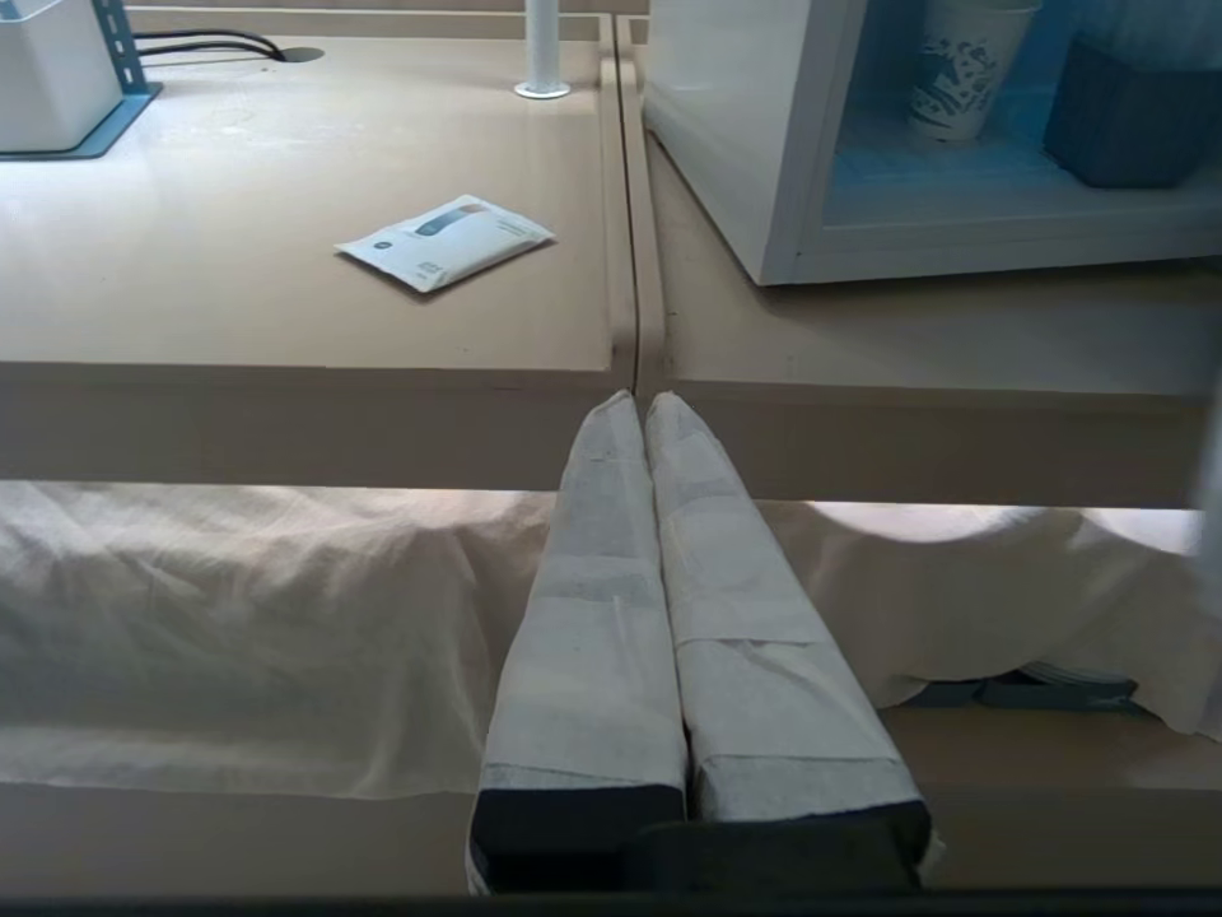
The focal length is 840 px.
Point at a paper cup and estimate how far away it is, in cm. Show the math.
Position in the image: (974, 78)
Endpoints: (918, 56), (1006, 73)
Span in the image = √((1006 − 918)² + (73 − 56)²) = 90 px
True span ≈ 6.0 cm
Distance from the camera = focal length × true span ÷ span in the image = 840 × 6.0 ÷ 90 = 56.0 cm
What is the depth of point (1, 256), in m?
0.565
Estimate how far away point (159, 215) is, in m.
0.611
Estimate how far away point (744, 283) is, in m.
0.550
